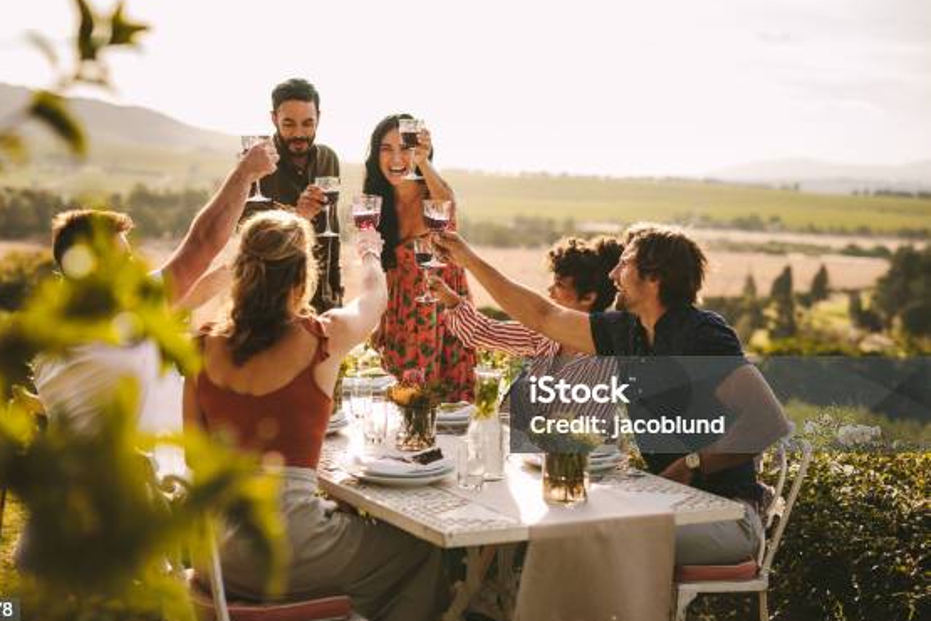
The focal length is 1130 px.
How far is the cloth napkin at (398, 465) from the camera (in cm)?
285.2
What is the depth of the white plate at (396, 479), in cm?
281.8
